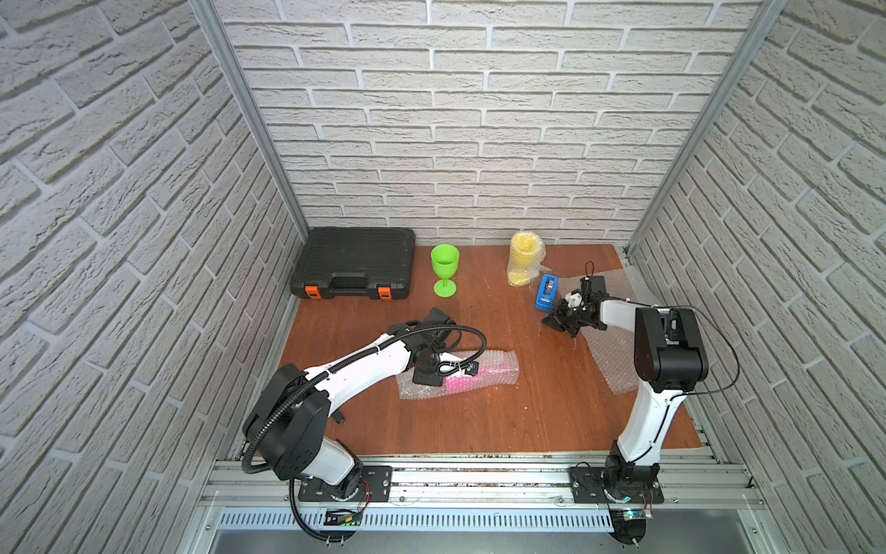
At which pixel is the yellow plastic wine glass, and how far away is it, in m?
(525, 246), 1.053 m
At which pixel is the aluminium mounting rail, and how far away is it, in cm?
(442, 491), 75.0 cm
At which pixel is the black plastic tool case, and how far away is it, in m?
(335, 261), 1.099 m
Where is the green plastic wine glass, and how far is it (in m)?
(445, 258), 1.033 m
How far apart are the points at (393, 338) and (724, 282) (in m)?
0.827
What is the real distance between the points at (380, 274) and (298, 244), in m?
0.365
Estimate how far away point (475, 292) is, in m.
1.106
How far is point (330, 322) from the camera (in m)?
1.026
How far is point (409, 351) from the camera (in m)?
0.590
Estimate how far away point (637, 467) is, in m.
0.646
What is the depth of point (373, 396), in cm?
88.4
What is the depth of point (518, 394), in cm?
89.5
